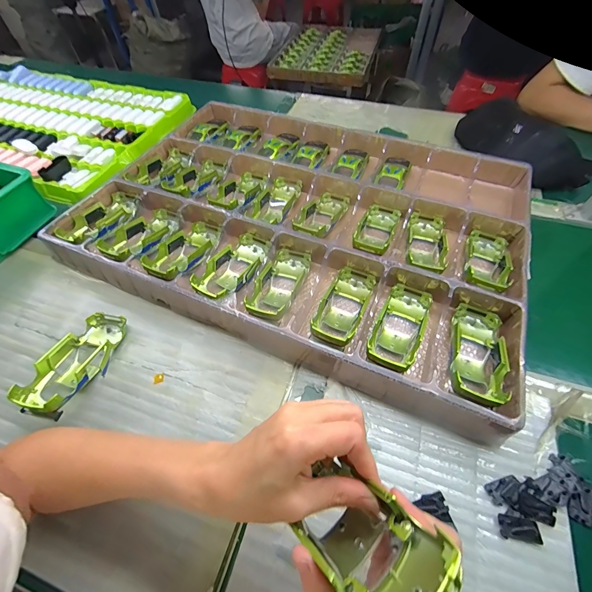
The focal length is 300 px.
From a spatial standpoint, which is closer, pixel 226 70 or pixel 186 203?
pixel 186 203

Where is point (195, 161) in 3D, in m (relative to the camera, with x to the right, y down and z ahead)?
(-0.193, -0.259, 0.578)

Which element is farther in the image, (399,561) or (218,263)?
(218,263)

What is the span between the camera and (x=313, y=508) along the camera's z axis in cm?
17.8

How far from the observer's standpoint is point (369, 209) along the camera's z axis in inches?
19.82

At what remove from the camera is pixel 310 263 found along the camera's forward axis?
1.432 feet

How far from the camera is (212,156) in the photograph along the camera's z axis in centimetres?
58.2

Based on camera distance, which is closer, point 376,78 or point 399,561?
point 399,561

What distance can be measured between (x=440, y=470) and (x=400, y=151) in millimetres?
514

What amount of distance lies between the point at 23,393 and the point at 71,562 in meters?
0.17

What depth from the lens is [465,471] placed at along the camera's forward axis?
297mm

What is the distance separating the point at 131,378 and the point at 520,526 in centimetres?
42.3

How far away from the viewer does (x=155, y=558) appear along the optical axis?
274 mm

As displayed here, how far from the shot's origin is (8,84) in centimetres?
78.7

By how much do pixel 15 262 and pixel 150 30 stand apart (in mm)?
2143

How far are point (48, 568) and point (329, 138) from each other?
713mm

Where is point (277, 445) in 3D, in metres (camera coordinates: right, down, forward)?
(-0.011, 0.088, 0.176)

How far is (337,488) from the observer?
18.3cm

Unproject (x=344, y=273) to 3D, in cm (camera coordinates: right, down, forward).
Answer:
(6.9, -3.1, 42.5)

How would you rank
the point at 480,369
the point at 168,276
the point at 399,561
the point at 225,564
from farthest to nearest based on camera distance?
the point at 168,276 → the point at 480,369 → the point at 225,564 → the point at 399,561

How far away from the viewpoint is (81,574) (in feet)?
0.87

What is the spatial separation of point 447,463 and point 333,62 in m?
1.74

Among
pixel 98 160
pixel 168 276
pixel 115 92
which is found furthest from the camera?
pixel 115 92
